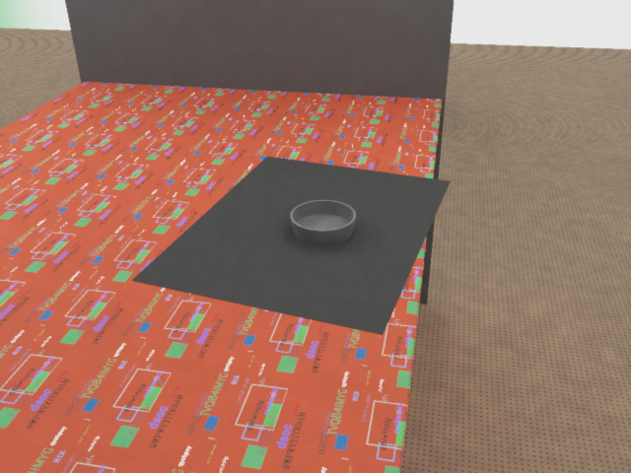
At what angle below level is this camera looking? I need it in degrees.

30

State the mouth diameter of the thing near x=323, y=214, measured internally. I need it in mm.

110

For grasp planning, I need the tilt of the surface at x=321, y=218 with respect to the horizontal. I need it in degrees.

2

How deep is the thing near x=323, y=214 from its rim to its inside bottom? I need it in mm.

25

